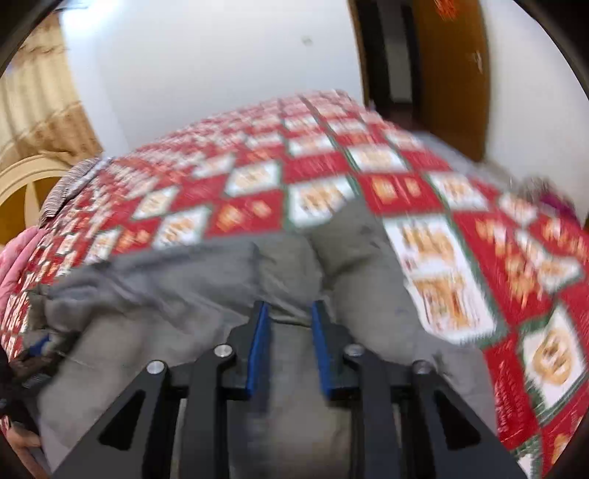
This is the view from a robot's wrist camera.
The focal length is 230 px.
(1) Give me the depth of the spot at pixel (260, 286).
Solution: about 16.6 cm
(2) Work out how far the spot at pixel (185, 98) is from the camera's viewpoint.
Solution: about 157.4 cm
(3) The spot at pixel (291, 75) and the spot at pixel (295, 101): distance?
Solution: about 122.4 cm
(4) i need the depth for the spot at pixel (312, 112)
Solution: about 55.5 cm
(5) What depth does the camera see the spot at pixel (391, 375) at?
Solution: about 6.4 cm
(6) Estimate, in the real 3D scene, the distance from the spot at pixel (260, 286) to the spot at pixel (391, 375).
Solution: about 11.7 cm
